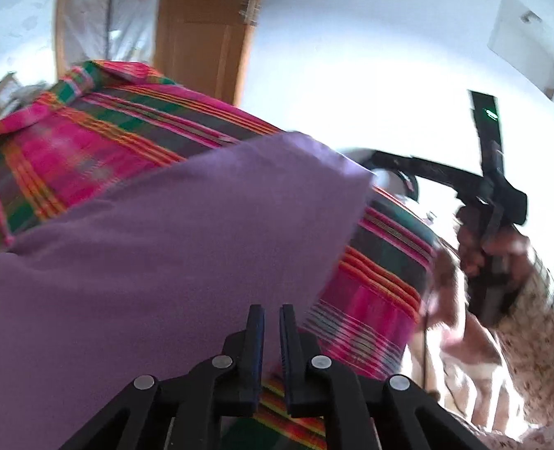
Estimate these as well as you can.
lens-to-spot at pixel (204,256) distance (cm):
16.4
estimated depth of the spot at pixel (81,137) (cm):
25.5
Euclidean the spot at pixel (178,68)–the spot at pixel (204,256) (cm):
174.6
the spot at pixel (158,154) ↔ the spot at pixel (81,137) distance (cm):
14.0
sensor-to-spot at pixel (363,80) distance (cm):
110.1
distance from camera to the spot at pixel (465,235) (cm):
20.1
